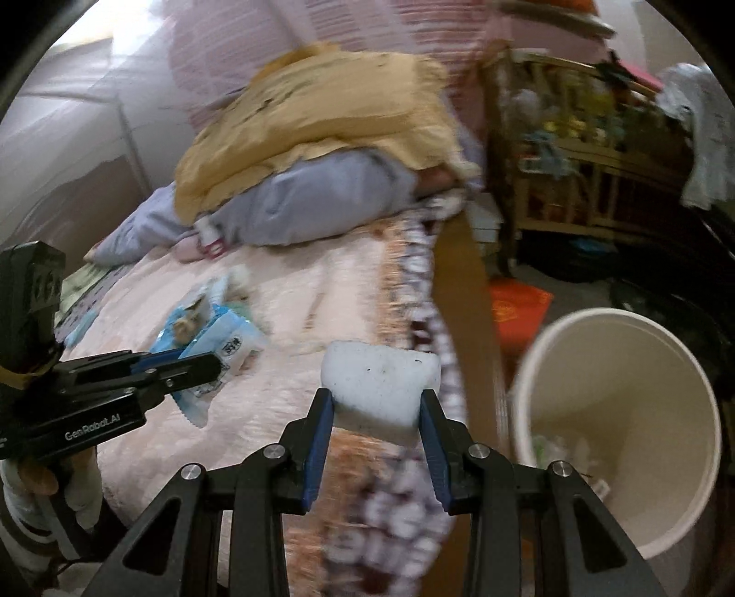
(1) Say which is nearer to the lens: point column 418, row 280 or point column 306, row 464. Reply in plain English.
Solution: Point column 306, row 464 is nearer.
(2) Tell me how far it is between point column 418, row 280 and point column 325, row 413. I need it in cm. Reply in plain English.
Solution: My estimate is 24.6 centimetres.
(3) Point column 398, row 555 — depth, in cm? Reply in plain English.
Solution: Estimated at 13.2 centimetres.
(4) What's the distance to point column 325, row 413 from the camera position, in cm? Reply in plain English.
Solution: The camera is 10.5 centimetres from point column 325, row 413.
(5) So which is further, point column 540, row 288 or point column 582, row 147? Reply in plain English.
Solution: Point column 540, row 288.
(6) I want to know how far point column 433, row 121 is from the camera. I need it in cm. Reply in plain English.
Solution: Depth: 34.5 centimetres.
